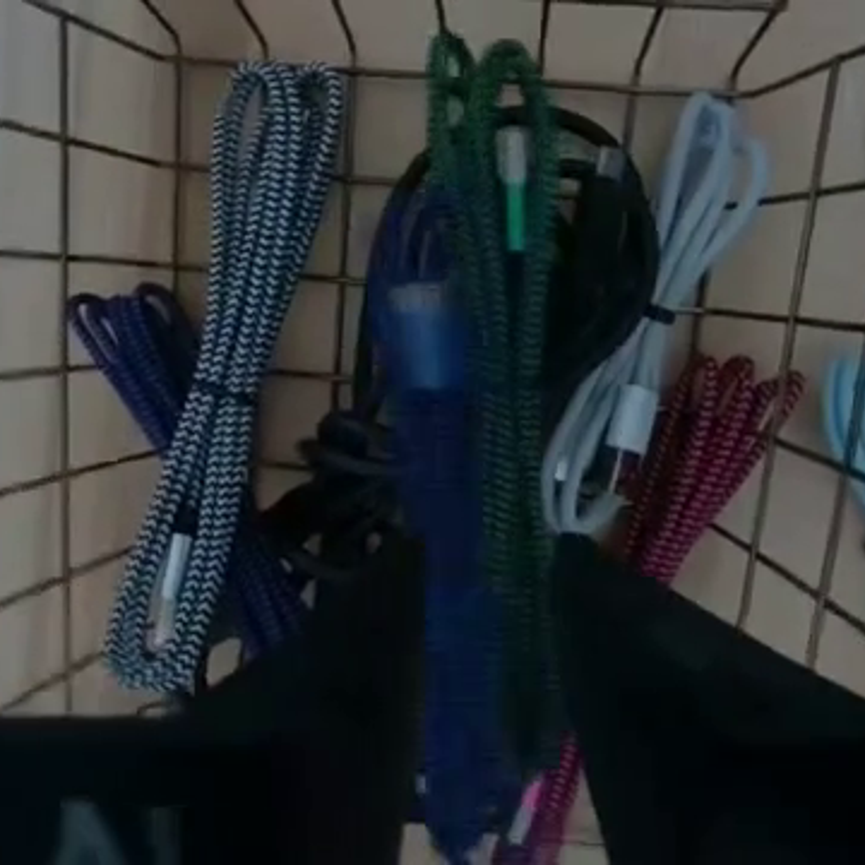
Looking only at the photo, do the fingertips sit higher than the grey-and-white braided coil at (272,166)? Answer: no
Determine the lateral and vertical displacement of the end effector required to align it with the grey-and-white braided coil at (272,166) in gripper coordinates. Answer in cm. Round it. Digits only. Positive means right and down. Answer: (-5, -5)
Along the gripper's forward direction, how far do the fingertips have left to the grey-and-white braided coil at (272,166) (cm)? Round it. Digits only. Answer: 12
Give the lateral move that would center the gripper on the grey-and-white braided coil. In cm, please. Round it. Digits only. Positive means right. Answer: -5
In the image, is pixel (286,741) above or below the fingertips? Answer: below
